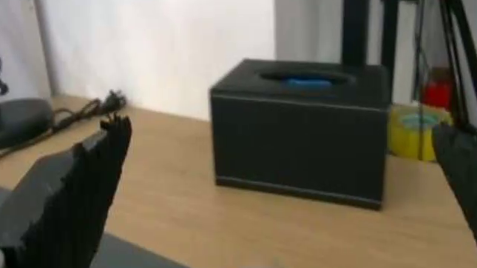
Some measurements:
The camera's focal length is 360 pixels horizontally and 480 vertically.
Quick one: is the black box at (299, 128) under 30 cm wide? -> yes
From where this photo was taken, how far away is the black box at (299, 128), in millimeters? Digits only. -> 399
